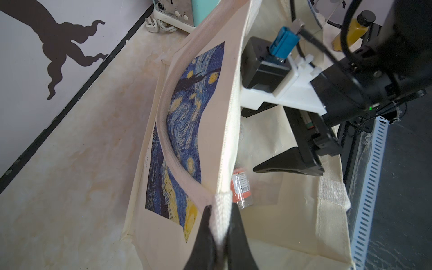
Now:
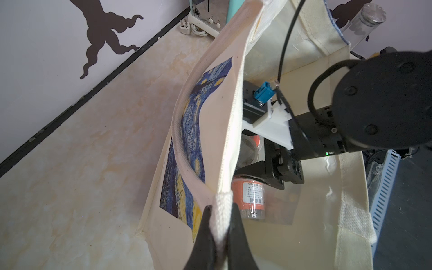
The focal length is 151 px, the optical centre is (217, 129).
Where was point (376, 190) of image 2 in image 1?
[368, 160]
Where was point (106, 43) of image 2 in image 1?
[68, 57]
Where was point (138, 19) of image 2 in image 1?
[99, 24]
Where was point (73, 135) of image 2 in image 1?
[50, 160]
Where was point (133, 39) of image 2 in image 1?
[98, 47]
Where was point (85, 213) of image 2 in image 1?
[76, 237]
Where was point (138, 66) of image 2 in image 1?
[108, 75]
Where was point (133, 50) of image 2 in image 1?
[102, 59]
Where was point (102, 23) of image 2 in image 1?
[58, 35]
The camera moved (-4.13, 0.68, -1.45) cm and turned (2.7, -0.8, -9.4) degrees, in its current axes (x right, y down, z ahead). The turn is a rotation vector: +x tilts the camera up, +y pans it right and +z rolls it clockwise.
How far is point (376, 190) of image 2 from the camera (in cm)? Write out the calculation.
In image 1: (368, 160)
Lens distortion: small
With the camera's turn undone = (368, 160) rotated by (-2.7, 0.8, 9.4) degrees = (367, 193)
Shift in x = 367 - 376 = -9 px, too small to triangulate
Estimated depth: about 41.8 cm
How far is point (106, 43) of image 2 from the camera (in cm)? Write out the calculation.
In image 1: (68, 57)
Lens distortion: small, but non-square pixels can throw off triangulation
Estimated depth: about 43.1 cm
